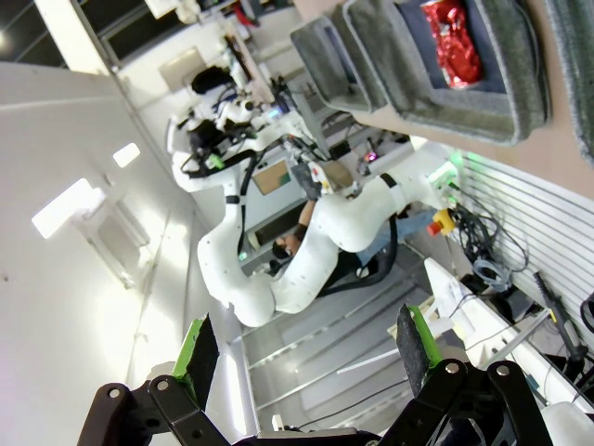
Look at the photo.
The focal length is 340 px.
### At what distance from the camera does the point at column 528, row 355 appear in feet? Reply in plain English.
The distance from the camera to the point at column 528, row 355 comes out to 2.3 ft.

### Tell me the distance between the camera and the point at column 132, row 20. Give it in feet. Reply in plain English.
The distance from the camera to the point at column 132, row 20 comes out to 14.8 ft.

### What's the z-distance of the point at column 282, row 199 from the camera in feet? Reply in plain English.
The distance from the camera to the point at column 282, row 199 comes out to 19.7 ft.

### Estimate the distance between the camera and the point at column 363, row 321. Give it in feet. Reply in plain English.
The depth of the point at column 363, row 321 is 12.8 ft.

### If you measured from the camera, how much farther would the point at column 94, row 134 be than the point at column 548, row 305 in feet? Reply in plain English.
Subtracting the depth of the point at column 548, row 305 from that of the point at column 94, row 134 gives 8.8 ft.

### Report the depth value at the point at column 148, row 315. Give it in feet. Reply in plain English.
The distance between the lens and the point at column 148, row 315 is 8.7 ft.

